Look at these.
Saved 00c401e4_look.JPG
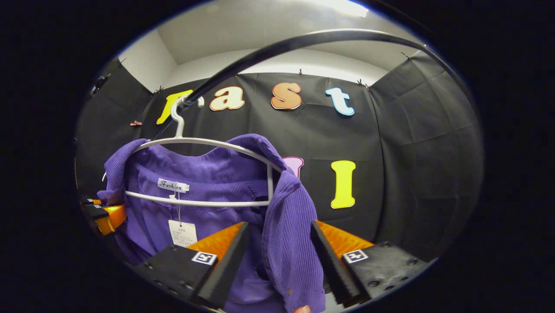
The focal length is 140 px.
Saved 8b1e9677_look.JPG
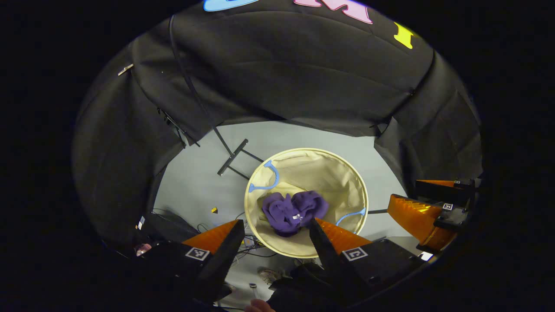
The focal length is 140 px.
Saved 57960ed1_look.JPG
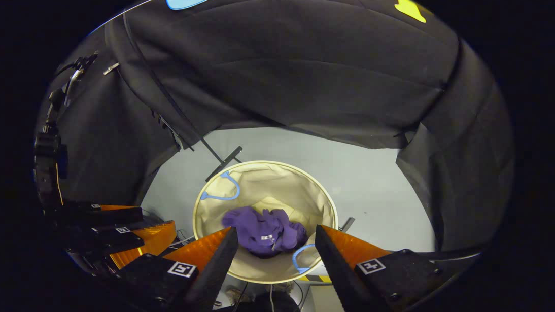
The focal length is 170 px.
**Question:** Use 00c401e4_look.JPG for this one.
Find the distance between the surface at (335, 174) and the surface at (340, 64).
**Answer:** ~178.7cm

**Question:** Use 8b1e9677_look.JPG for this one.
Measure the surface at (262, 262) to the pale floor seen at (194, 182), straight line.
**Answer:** ~69.6cm

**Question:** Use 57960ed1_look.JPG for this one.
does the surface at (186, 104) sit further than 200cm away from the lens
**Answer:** no

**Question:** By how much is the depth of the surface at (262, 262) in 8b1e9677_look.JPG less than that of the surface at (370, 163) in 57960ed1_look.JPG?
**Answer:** 23.7cm

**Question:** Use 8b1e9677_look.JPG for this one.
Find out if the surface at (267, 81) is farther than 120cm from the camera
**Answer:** no

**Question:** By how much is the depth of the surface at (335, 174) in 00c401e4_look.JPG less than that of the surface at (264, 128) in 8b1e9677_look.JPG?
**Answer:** 23.7cm

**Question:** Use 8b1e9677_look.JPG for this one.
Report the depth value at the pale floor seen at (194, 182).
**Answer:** ~75.9cm

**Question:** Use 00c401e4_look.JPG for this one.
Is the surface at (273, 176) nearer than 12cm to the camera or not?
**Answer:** no

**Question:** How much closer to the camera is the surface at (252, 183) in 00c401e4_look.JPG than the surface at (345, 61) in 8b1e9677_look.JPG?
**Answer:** 17.3cm

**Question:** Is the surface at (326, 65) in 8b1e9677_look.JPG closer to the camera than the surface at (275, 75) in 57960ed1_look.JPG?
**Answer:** yes

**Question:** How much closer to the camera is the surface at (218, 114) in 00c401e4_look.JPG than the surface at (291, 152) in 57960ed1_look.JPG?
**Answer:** 16.5cm

